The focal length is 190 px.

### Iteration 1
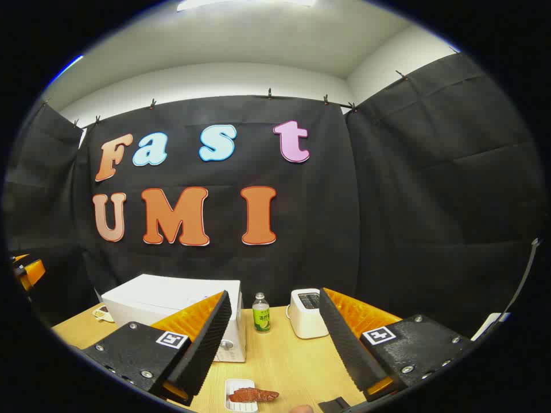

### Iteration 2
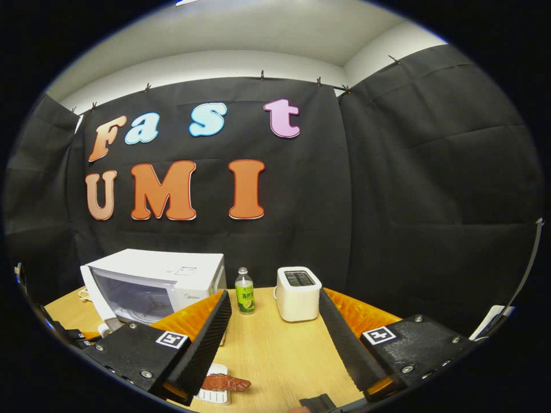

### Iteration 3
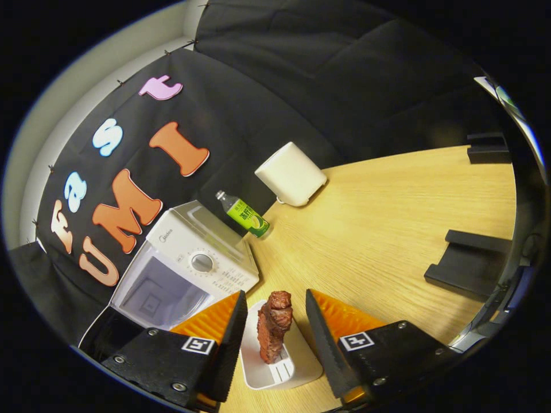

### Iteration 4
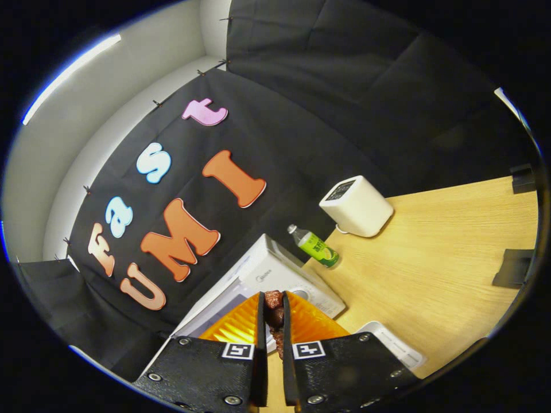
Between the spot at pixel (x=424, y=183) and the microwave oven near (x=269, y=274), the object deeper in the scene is the spot at pixel (x=424, y=183).
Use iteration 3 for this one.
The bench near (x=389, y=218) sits 22.9 cm from the camera.
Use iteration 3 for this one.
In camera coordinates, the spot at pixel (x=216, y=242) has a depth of 33.6 cm.
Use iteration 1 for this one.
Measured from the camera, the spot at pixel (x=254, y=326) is 58.0 cm away.
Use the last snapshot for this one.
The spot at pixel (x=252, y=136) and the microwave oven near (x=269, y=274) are 75.4 cm apart.
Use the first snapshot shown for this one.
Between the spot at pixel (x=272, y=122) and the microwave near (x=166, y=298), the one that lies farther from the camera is the spot at pixel (x=272, y=122).
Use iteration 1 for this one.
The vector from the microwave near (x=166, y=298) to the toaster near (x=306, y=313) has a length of 43.4 cm.
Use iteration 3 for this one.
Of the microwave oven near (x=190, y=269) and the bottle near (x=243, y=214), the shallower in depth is the microwave oven.
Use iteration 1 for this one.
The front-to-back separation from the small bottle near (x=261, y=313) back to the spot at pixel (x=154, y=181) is 24.1 cm.
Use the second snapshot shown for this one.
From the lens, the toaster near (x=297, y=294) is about 47.6 cm away.
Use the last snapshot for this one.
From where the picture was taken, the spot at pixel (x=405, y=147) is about 64.5 cm away.
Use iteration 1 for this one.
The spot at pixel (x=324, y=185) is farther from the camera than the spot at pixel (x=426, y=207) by 33.2 cm.
